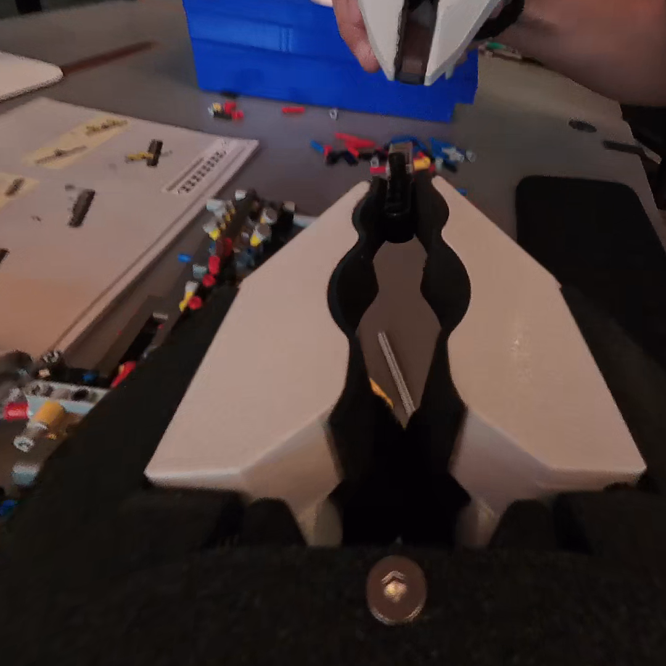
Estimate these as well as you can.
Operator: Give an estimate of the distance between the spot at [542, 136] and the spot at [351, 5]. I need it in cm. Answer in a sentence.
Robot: That's roughly 37.8 cm.
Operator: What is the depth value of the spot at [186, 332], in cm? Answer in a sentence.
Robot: It's roughly 9.2 cm from the lens.
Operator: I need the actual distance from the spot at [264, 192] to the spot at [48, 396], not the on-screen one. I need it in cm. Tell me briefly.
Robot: Best guess: 21.2 cm.
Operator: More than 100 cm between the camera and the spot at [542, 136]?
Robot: no
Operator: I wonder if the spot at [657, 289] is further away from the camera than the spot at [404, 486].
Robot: yes
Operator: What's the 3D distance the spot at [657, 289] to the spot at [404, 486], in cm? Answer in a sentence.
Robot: It comes to 19.8 cm.
